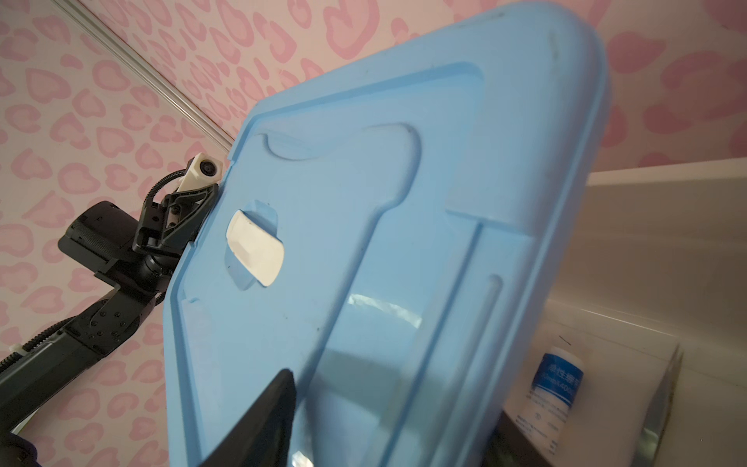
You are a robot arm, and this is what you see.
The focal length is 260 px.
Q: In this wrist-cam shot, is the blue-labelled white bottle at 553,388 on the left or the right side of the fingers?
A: right
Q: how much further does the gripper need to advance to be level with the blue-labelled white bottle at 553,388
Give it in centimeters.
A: 9.3 cm
